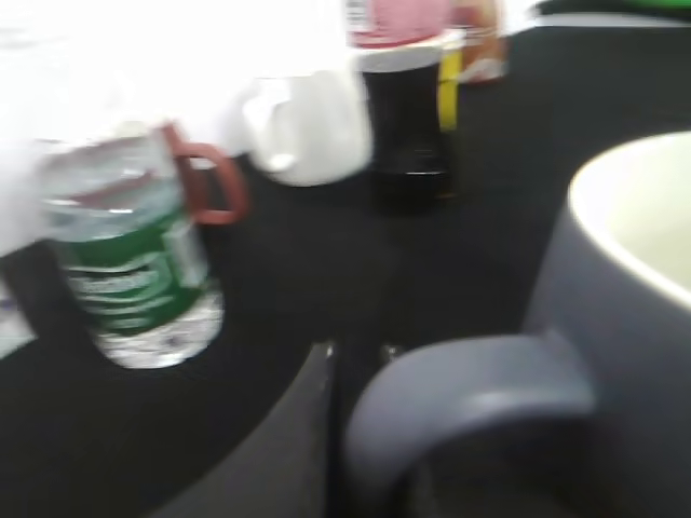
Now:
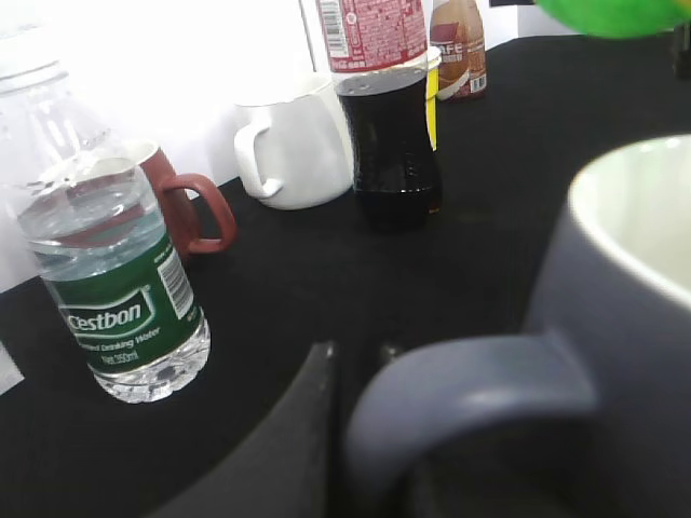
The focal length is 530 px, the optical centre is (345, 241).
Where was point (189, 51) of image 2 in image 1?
[206, 19]
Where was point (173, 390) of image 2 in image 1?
[182, 358]
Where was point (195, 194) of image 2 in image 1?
[211, 164]
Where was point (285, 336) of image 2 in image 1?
[292, 310]
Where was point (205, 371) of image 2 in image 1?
[216, 342]
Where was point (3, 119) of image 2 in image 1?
[21, 75]
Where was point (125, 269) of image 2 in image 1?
[136, 234]
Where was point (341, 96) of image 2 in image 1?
[358, 73]
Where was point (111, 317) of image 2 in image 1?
[119, 282]
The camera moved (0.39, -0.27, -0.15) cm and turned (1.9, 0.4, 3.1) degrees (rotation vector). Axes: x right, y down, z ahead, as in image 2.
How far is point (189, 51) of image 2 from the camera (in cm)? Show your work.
In image 1: (206, 19)
Lens distortion: small
With the camera's turn undone = (206, 19) rotated by (-1.9, -0.4, -3.1) degrees = (193, 47)
Shift in x = 193 − 189 = 4 px, too small to triangulate
Depth ≈ 45.9 cm
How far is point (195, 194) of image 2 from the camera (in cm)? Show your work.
In image 1: (211, 164)
Lens distortion: small
With the camera's turn undone = (211, 164) rotated by (-1.9, -0.4, -3.1) degrees = (204, 189)
Shift in x = 204 − 195 = 9 px, too small to triangulate
Depth ≈ 46.9 cm
